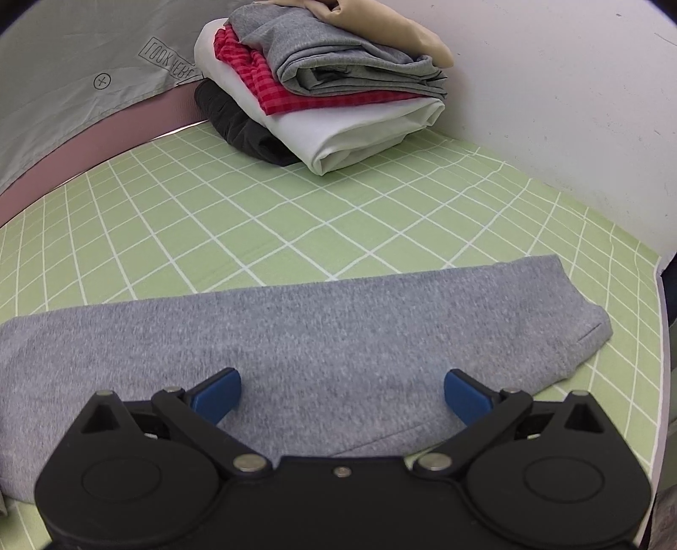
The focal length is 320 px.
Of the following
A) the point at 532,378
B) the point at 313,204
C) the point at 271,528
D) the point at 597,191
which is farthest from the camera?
the point at 597,191

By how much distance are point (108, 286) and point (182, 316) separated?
0.078 m

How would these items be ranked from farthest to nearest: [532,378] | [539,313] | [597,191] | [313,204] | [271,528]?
[597,191] > [313,204] > [539,313] > [532,378] > [271,528]

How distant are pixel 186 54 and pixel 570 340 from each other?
1.982ft

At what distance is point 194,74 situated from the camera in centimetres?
40.9

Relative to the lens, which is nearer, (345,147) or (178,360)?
(178,360)

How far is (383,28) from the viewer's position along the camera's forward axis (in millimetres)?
244

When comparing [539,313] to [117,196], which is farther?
[117,196]

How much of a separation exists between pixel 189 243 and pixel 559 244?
0.341m

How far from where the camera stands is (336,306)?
7.36 inches

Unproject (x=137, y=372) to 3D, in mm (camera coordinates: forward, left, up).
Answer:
(144, 113, -52)

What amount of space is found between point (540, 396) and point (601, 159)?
0.341 m

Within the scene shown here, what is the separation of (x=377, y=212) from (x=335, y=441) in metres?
0.192

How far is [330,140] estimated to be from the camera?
26.2 centimetres

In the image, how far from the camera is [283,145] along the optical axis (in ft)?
1.026

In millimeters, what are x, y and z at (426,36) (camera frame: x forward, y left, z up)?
(278, -99, 278)

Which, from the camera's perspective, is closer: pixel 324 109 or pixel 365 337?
pixel 365 337

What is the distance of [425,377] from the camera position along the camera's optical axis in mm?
149

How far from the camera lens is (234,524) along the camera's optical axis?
0.121ft

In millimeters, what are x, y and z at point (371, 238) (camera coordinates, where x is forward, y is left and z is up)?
(240, -25, 28)

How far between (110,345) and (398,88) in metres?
0.351

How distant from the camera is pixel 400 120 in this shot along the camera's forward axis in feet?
1.043

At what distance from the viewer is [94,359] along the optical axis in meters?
0.145
